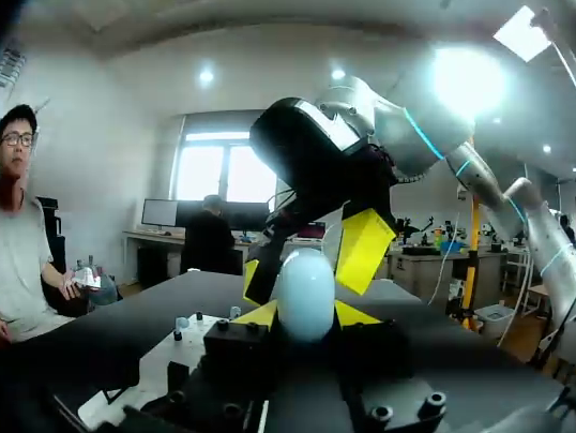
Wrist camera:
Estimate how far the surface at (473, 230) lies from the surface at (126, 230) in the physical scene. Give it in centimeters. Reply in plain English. The Euclidean distance from the surface at (126, 230) to the surface at (473, 230) measures 324.8 centimeters.
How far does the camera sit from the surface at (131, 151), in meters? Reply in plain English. Seen from the camera, the surface at (131, 151) lies at a depth of 2.307 meters.
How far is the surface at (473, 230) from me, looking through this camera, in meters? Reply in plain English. The camera is separated from the surface at (473, 230) by 0.726 meters.
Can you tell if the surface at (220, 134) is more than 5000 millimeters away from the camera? no
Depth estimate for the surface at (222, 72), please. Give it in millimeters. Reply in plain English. Seen from the camera, the surface at (222, 72) lies at a depth of 2007 millimeters.
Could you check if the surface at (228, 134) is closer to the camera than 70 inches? no
